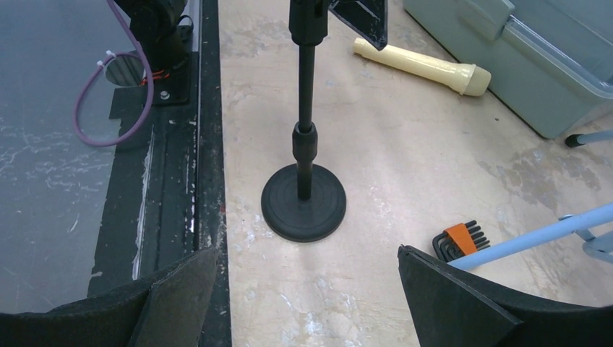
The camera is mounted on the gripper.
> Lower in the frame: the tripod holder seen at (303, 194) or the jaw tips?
the jaw tips
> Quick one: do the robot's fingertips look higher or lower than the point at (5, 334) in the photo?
higher
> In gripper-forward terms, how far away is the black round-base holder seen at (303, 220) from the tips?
16.6 cm
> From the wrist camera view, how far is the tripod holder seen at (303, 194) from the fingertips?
23.8 cm
